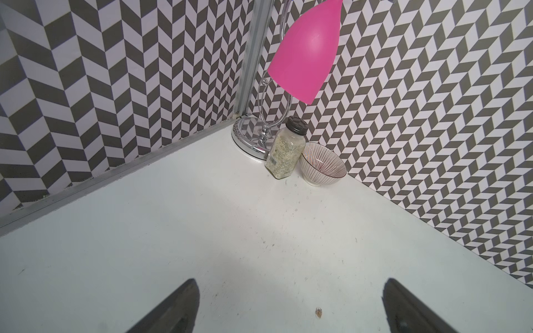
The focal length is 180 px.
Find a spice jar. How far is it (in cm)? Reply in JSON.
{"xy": [289, 142], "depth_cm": 34.8}
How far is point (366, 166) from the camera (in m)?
0.546
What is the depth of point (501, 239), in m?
0.523
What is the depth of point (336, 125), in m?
0.516
